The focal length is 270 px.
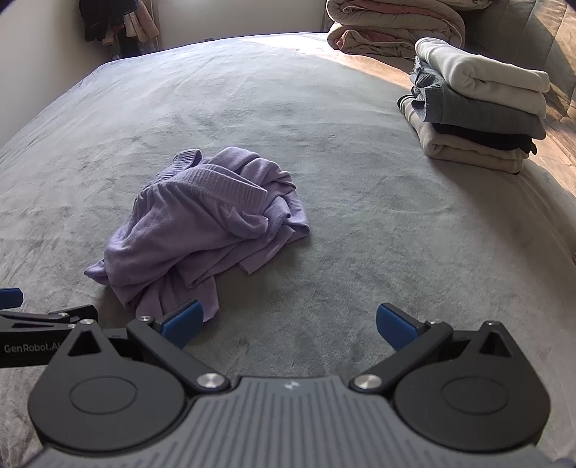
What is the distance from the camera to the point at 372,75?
1.809ft

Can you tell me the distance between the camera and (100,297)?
20.2 centimetres

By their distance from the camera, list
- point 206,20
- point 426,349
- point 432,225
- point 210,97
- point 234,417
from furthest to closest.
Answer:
point 206,20 > point 210,97 > point 432,225 > point 426,349 > point 234,417

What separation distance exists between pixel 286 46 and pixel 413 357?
1.07 metres

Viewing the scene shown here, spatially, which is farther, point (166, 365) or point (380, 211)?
point (380, 211)

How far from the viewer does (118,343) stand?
0.07m

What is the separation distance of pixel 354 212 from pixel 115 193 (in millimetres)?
298

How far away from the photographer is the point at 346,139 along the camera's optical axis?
34.4cm

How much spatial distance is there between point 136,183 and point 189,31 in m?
2.46

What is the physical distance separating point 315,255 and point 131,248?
150 mm

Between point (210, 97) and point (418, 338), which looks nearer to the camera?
point (418, 338)

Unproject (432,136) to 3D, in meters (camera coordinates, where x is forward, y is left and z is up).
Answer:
(0.301, -0.190, 0.136)

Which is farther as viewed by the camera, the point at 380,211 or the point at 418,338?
the point at 380,211

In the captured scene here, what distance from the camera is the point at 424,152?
32.5cm

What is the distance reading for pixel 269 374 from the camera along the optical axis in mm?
163

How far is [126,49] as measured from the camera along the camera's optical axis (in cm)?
170.2

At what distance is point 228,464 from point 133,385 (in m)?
0.03

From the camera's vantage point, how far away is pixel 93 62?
1543 millimetres

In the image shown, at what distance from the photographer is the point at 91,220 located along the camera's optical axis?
268 millimetres

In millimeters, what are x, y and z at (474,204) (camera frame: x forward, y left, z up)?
(262, -221, 42)

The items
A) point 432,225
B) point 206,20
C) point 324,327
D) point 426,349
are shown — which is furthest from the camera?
point 206,20

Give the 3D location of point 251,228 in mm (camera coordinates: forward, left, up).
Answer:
(209, 30, 8)

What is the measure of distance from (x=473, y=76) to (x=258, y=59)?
658 millimetres
